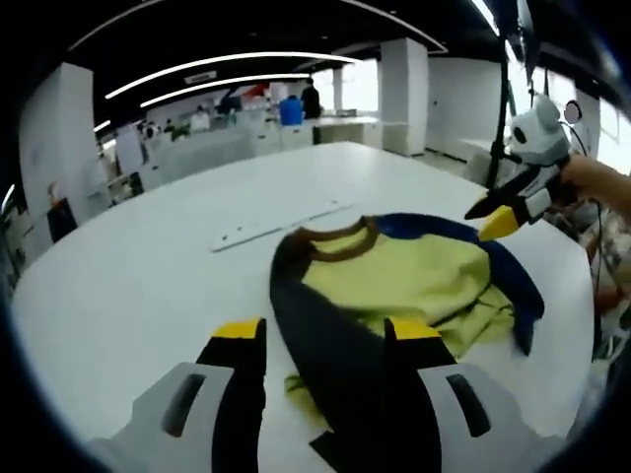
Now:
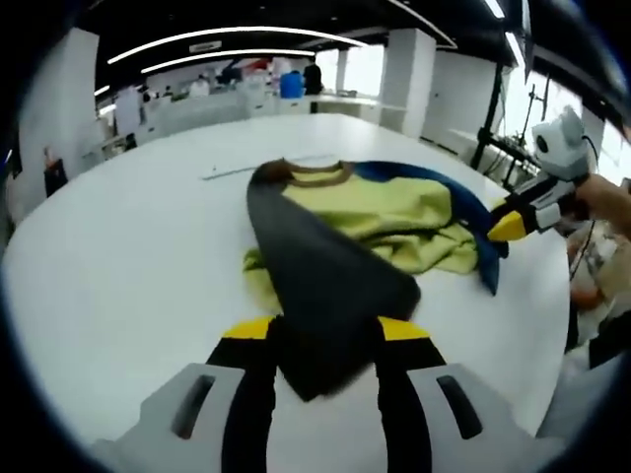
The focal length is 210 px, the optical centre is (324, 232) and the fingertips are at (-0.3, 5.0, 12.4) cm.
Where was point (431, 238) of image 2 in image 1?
[471, 310]
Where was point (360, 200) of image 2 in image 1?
[393, 273]
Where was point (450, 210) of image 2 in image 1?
[488, 274]
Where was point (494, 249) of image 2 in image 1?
[531, 315]
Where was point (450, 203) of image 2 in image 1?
[488, 267]
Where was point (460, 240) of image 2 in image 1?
[499, 307]
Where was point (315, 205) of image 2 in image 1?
[344, 290]
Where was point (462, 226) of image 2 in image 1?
[501, 290]
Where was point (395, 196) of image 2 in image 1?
[430, 263]
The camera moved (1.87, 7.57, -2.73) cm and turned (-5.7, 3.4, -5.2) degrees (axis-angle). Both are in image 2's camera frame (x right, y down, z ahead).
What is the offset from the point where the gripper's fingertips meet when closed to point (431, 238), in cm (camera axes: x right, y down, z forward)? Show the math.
In image 1: (471, 310)
Lens distortion: too large to triangulate
Estimated depth ≈ 22.8 cm
Right of the camera ≈ 12.8 cm
Down from the camera ≈ 0.8 cm
From the fingertips = (right, down, depth) - fingertips = (12.8, 0.8, 22.8) - (-0.3, 5.0, 12.4) = (13.1, -4.2, 10.4) cm
Between the fingers? no
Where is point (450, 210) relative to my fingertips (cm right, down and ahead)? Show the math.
In image 1: (488, 274)
Lens distortion: too large to triangulate
Estimated depth ≈ 23.4 cm
Right of the camera ≈ 16.2 cm
Down from the camera ≈ -2.8 cm
From the fingertips = (right, down, depth) - fingertips = (16.2, -2.8, 23.4) - (-0.3, 5.0, 12.4) = (16.5, -7.8, 11.0) cm
Between the fingers? no
